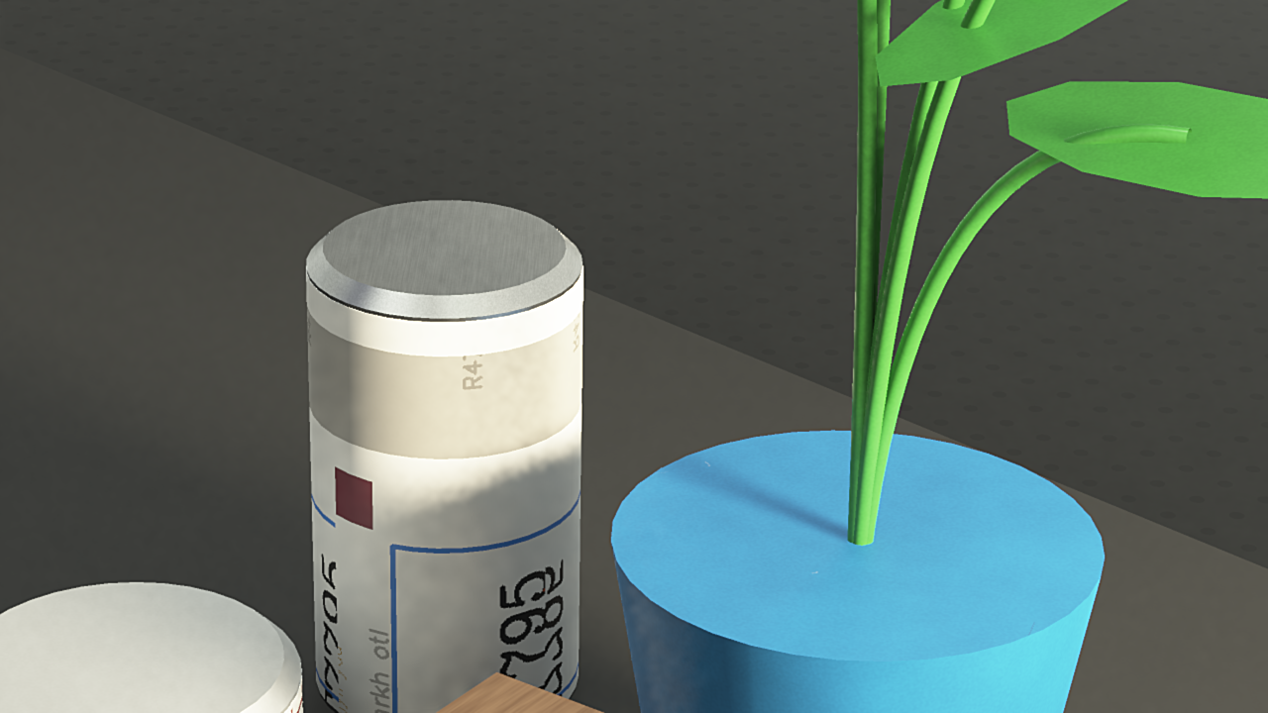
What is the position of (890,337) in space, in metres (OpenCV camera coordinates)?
(0.053, -0.004, 0.732)

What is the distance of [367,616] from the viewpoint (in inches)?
33.38

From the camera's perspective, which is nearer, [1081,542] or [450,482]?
[1081,542]

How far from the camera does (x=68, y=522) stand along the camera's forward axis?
3.174 feet

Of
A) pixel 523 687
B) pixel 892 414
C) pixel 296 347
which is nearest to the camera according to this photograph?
pixel 892 414

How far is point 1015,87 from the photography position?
3739 mm

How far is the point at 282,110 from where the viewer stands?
3641 mm

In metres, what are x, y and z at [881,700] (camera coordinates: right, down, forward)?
(0.051, 0.070, 0.718)

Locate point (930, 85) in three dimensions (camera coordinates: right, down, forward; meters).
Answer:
(0.059, -0.054, 0.701)

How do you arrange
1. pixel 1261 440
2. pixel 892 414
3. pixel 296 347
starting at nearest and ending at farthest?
1. pixel 892 414
2. pixel 296 347
3. pixel 1261 440

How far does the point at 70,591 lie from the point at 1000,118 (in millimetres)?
2860

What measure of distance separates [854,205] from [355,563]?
8.565 ft

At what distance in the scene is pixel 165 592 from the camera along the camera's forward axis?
0.860 m

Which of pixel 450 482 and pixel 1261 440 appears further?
pixel 1261 440

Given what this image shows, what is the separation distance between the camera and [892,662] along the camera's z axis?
0.713 meters

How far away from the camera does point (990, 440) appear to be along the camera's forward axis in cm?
296.4

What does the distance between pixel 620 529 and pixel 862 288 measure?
7.9 cm

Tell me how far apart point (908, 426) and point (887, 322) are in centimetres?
30.4

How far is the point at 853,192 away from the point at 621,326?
7.824 feet

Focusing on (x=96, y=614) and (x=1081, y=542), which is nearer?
(x=1081, y=542)

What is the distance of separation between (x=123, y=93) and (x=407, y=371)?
2.917 m

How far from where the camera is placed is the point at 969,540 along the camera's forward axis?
0.761 metres

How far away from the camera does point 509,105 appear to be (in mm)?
3665
